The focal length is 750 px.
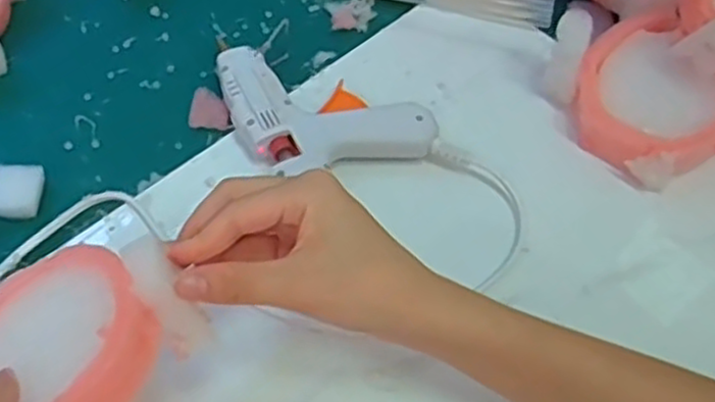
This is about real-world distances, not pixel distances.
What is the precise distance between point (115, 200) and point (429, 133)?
0.191 meters

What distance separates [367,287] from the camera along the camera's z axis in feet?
1.040

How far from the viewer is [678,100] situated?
480 millimetres

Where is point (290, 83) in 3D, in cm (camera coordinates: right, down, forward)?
(-4.6, -8.0, 50.1)

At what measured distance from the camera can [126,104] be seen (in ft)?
1.591

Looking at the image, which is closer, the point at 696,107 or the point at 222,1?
the point at 696,107

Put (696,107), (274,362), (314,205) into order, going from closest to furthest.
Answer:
(314,205) → (274,362) → (696,107)

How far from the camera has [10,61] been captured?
49.1 centimetres

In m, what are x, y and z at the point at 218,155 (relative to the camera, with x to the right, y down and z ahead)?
(-0.086, -0.028, 0.462)

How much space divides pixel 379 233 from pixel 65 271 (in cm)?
13.8

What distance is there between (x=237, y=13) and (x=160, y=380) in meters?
0.279

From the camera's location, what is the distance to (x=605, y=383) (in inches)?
13.41

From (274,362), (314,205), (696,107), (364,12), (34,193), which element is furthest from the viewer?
(364,12)

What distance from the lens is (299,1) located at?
54.8cm

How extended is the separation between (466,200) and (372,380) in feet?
0.438

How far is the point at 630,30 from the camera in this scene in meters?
0.506

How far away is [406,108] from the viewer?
468 millimetres

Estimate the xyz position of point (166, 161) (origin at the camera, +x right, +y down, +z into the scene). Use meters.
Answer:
(-0.119, -0.025, 0.463)

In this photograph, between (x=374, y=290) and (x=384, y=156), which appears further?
(x=384, y=156)

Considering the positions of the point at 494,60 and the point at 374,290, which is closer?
the point at 374,290

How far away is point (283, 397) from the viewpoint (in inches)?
15.08

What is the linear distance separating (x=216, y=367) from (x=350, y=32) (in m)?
0.266

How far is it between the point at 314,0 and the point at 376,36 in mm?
59
